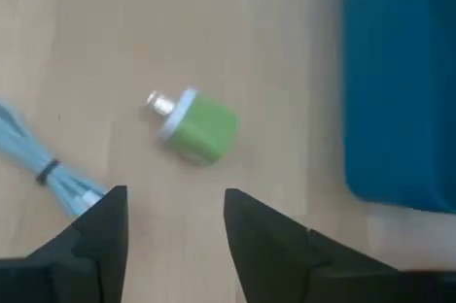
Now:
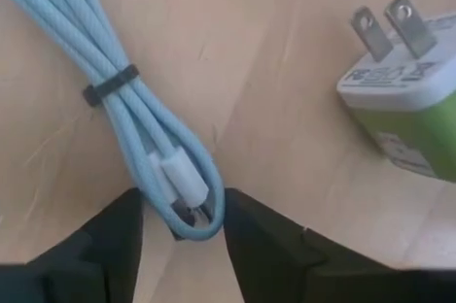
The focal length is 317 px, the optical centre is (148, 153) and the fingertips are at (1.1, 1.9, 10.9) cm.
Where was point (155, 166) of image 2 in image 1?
[79, 201]
